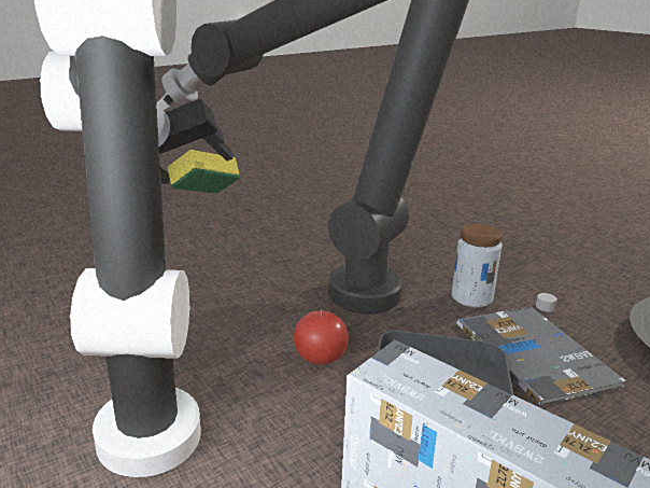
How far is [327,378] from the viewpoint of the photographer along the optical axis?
0.824 meters

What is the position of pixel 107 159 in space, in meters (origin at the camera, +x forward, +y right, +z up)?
(0.542, -0.204, 0.078)

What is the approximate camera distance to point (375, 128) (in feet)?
2.867

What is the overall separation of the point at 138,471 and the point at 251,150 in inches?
49.62

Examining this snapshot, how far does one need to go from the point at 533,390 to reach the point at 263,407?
0.353 metres

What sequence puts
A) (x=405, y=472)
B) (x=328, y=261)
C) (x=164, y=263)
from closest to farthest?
(x=405, y=472)
(x=164, y=263)
(x=328, y=261)

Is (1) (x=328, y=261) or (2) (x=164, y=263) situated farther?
(1) (x=328, y=261)

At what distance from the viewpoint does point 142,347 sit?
0.597 meters

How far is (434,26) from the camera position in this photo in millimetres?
769

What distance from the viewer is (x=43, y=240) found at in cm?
118.4

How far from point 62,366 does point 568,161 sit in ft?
4.827

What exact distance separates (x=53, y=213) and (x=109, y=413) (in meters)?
0.764

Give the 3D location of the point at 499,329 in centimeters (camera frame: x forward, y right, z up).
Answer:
(93.4, 26.5, -12.9)

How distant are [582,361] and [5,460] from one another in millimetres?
756

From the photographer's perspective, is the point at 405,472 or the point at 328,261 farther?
the point at 328,261

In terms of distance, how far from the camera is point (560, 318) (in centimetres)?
98.5

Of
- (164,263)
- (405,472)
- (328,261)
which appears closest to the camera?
(405,472)

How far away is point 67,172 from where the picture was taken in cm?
156.6

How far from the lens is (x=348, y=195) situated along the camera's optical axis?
1.460 meters

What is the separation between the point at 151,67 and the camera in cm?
54.4

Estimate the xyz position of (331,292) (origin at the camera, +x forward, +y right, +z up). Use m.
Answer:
(0.997, 0.011, -0.080)

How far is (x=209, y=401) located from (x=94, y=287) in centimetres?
25.3
